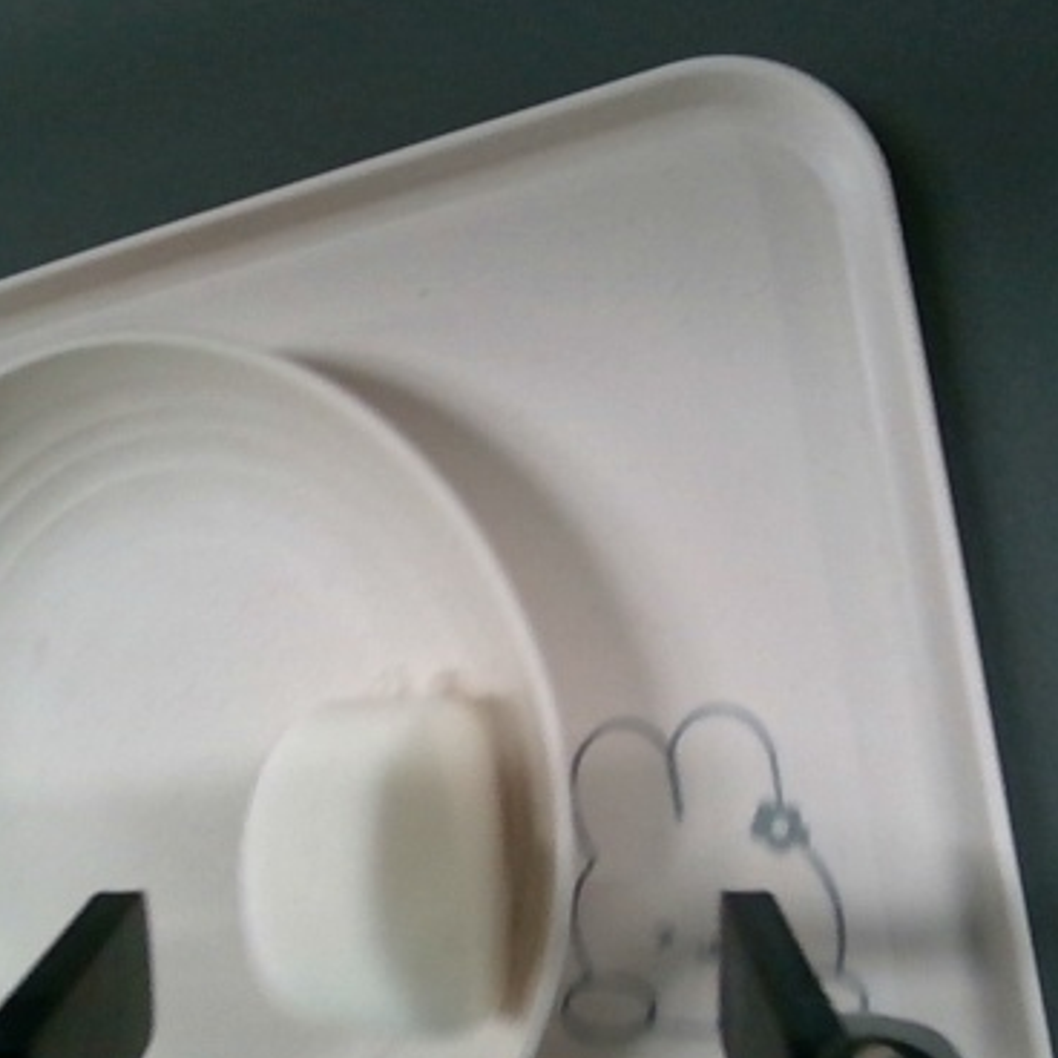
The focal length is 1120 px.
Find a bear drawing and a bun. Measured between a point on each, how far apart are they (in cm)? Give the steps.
Bear drawing: pixel (697, 849), depth ≈ 21.3 cm
Bun: pixel (378, 861), depth ≈ 22.7 cm
Offset across the image ≈ 6.3 cm
Depth offset = 22.7 − 21.3 = 1.4 cm
Straight-line distance = √(offset across the image² + depth offset²) = √(6.3² + 1.4²) = 6.5 cm
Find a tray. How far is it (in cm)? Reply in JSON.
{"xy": [763, 317], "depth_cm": 21.1}
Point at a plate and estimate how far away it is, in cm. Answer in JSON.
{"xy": [50, 688], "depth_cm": 26.5}
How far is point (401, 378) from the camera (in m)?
0.24
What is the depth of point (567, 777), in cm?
22.2
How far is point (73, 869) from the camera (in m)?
0.26
